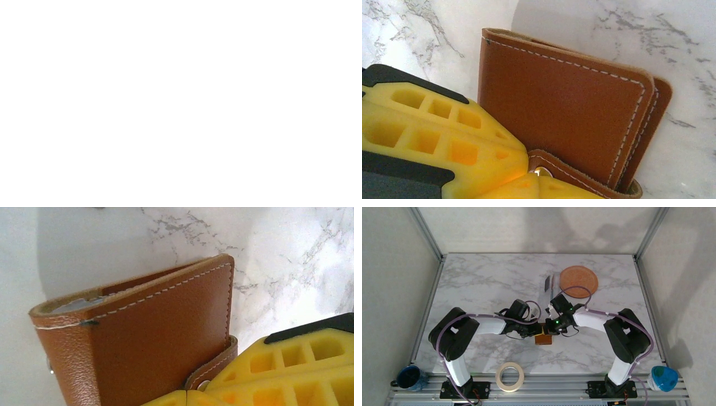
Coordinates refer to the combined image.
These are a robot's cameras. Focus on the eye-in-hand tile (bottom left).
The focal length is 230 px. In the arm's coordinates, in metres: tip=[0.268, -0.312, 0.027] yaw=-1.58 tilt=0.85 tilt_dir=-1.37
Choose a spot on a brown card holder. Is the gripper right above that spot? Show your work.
Brown card holder: pixel (156, 339)
Where the gripper would land: (186, 403)
Offset right in the picture ≈ -0.014 m
Offset up in the picture ≈ 0.033 m
Picture right, in the arm's axes = (cos(yaw), sin(yaw)) = (cos(-1.58), sin(-1.58)) = (-0.009, -1.000)
Picture up, in the arm's axes = (-sin(yaw), cos(yaw)) = (1.000, -0.009)
Move = offset right × picture right + offset up × picture up = -0.014 × (-0.009, -1.000) + 0.033 × (1.000, -0.009) = (0.033, 0.014) m
Target = tip + move = (0.268, -0.312) + (0.033, 0.014) = (0.301, -0.298) m
Distance to move = √(0.033² + 0.014²) = 0.036 m
Lined up (within 0.02 m)? 0.036 ≥ 0.02, so no
